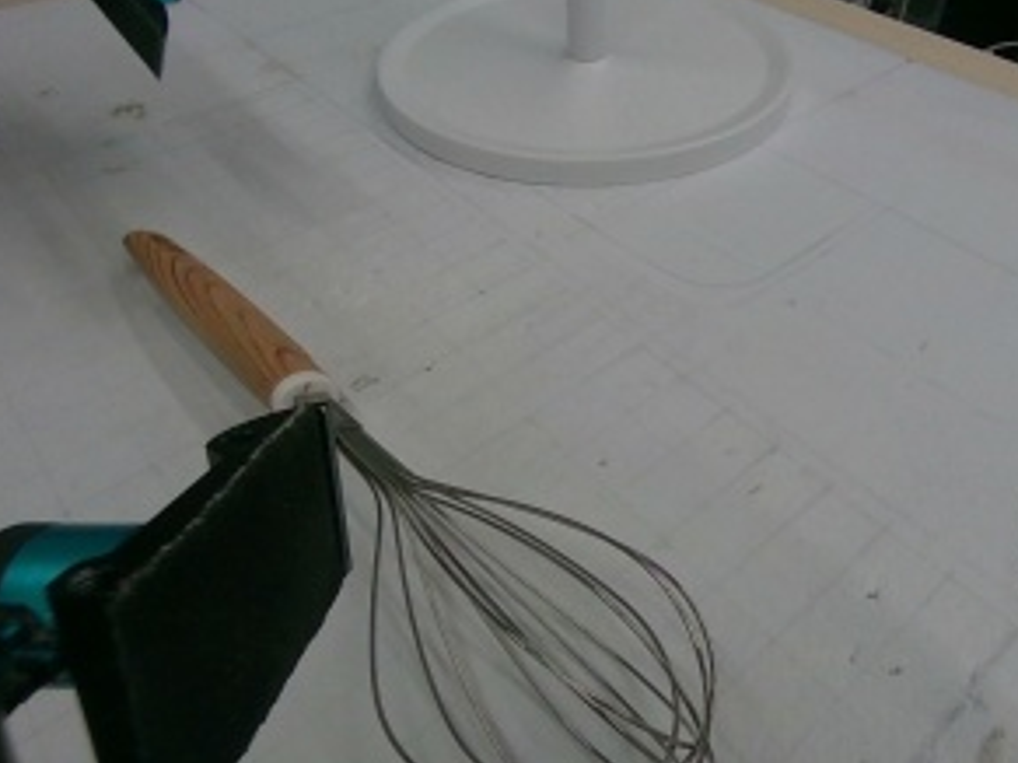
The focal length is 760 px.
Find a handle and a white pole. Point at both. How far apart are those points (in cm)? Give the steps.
Handle: at (264, 355), depth: about 21.9 cm
White pole: at (596, 43), depth: about 37.4 cm
Offset in the image plane: about 18.8 cm
Depth offset = 37.4 - 21.9 = 15.5 cm
Total distance = sqrt(offset in the image plane^2 + depth offset^2) = sqrt(18.8^2 + 15.5^2) = 24.4 cm
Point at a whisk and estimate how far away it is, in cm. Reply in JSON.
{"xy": [557, 656], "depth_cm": 18.0}
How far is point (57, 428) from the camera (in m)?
0.228
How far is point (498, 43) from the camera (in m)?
0.392
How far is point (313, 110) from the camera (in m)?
0.366
